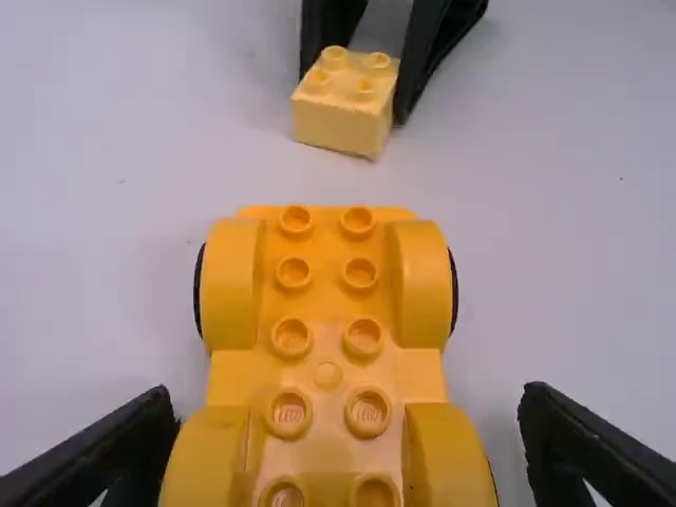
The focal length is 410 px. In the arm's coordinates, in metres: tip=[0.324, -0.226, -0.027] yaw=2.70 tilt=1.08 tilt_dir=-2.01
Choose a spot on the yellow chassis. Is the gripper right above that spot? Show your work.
Yellow chassis: at (329, 338)
Where the gripper would land: (349, 407)
Gap right in the picture ≈ -0.004 m
Gap up in the picture ≈ 0.011 m
Picture right, in the arm's axes = (cos(yaw), sin(yaw)) = (cos(2.70), sin(2.70)) = (-0.904, 0.427)
Picture up, in the arm's axes = (-sin(yaw), cos(yaw)) = (-0.427, -0.904)
Move = gap right * picture right + gap up * picture up = -0.004 * (-0.904, 0.427) + 0.011 * (-0.427, -0.904) = (-0.001, -0.012) m
Goal = tip + move = (0.324, -0.226) + (-0.001, -0.012) = (0.323, -0.238) m
Distance to move = sqrt((-0.001)^2 + (-0.012)^2) = 0.012 m
Lined up (within 0.02 m)? 0.012 < 0.02, so yes
